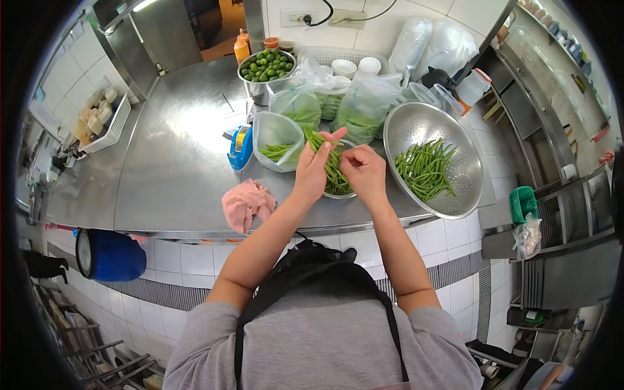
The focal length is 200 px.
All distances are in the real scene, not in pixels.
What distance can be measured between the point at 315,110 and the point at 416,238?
1343 millimetres

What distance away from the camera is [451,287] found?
1284 mm

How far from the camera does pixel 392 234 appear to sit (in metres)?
0.322

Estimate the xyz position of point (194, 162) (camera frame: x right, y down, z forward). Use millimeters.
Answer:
(-377, -89, 502)

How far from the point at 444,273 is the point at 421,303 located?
4.854 ft

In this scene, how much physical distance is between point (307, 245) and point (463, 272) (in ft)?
5.452

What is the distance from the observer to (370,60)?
584 millimetres

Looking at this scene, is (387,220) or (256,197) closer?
(387,220)

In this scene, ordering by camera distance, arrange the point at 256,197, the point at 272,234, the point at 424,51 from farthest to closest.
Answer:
the point at 424,51 → the point at 256,197 → the point at 272,234

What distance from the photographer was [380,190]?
0.326 m

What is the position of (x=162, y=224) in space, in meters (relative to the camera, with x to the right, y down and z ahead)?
(-0.519, 0.102, 0.490)

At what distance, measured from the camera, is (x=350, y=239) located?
1426 mm

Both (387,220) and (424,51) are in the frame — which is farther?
(424,51)

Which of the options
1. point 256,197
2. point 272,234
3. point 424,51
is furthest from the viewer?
point 424,51

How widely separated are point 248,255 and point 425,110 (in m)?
0.564

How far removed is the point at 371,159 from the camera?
320mm

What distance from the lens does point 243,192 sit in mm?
454

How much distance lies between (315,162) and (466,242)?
5.887ft

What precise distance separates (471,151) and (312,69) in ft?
1.704

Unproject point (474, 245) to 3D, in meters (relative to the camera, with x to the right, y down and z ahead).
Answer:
(1.412, 0.487, 1.416)

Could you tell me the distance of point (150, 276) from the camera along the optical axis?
41.93 inches

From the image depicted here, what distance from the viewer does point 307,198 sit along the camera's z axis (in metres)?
0.320
